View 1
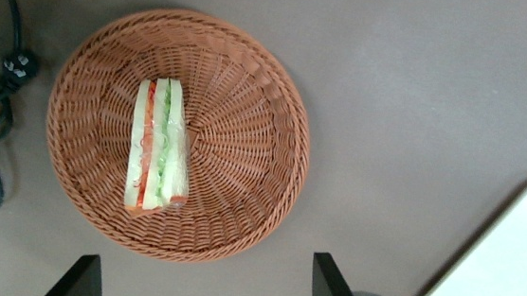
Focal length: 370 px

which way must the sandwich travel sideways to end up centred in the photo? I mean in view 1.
Right
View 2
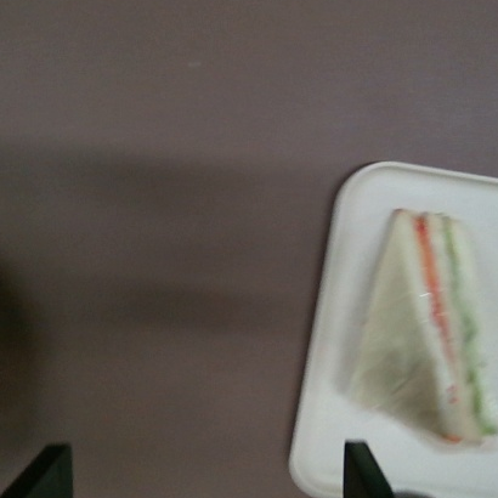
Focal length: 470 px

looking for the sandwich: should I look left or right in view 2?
Right
